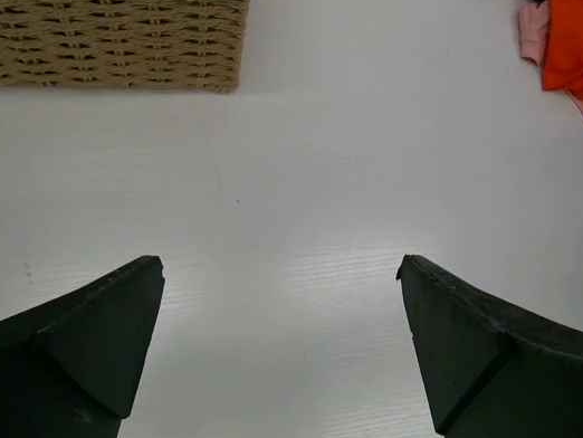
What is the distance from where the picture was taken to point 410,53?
1.613 feet

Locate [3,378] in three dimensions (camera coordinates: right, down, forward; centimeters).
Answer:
(-4.6, 2.6, 7.0)

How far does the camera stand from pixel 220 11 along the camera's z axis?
12.49 inches

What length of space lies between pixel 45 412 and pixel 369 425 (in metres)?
0.355

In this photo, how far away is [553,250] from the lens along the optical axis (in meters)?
0.470

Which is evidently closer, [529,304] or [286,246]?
[286,246]

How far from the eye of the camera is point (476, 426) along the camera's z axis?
0.088 meters

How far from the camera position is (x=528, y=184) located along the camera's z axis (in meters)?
0.484

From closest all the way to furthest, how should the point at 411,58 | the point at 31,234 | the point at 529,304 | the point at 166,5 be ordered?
1. the point at 166,5
2. the point at 31,234
3. the point at 529,304
4. the point at 411,58

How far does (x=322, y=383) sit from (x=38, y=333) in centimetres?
33.5

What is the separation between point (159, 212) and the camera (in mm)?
389

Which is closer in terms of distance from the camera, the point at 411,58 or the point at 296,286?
the point at 296,286

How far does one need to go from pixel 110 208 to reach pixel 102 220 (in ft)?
0.041

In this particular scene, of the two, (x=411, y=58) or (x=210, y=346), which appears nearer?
(x=210, y=346)

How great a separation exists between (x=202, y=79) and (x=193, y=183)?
97 mm

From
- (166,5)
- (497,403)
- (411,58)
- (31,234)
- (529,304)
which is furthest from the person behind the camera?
(411,58)

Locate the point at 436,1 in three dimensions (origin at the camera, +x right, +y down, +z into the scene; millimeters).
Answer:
(175, -262, 519)

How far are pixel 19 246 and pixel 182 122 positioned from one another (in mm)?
175

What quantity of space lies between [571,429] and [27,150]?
1.393 feet

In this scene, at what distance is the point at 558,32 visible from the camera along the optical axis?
1.654ft

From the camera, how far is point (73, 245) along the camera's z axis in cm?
36.8

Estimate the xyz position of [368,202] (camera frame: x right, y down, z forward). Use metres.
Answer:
(0.076, -0.016, 0.435)

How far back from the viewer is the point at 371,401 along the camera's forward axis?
39.0 centimetres
